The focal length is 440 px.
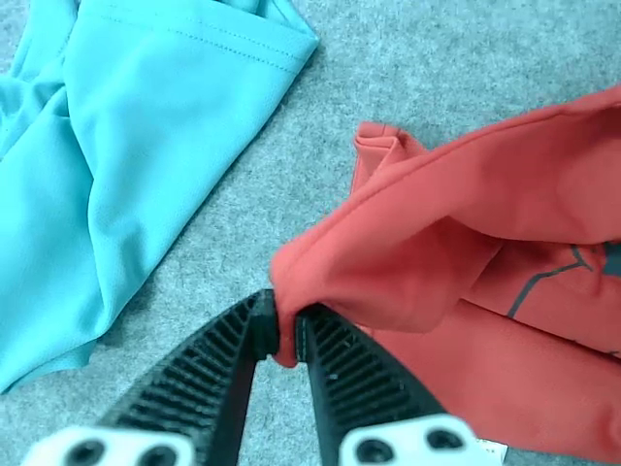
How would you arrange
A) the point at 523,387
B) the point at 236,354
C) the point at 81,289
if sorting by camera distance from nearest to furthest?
the point at 236,354, the point at 523,387, the point at 81,289

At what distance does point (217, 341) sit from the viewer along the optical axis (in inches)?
4.13

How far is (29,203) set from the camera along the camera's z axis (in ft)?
0.659

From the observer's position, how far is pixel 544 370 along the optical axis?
0.177m

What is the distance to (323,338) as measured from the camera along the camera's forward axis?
107 mm

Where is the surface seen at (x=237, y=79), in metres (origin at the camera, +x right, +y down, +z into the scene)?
(-0.029, -0.069, 0.206)

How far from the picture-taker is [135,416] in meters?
0.081

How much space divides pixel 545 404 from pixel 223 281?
14.8 centimetres

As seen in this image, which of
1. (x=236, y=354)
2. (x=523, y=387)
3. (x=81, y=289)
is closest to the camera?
(x=236, y=354)

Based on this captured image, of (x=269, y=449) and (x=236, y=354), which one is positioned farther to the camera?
(x=269, y=449)

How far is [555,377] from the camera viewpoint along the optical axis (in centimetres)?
17.5

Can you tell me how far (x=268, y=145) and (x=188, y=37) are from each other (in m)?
0.060

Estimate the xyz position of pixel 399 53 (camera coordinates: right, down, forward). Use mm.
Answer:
(47, -83, 210)

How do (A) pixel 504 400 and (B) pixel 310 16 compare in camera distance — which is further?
(B) pixel 310 16

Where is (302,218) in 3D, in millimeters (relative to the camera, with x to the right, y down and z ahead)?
(1, -4, 213)

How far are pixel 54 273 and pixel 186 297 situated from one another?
61 mm

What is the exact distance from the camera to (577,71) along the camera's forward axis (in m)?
0.198

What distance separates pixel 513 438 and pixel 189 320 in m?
0.152

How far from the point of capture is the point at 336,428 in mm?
79

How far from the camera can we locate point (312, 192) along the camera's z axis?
0.698 ft

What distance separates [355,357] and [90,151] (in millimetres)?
164

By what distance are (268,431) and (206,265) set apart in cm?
8.4
